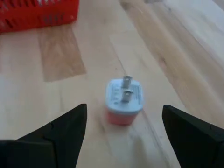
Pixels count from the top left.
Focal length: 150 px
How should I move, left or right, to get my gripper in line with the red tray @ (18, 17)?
left

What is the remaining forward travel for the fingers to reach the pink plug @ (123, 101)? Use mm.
10

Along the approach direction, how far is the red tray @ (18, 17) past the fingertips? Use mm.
96

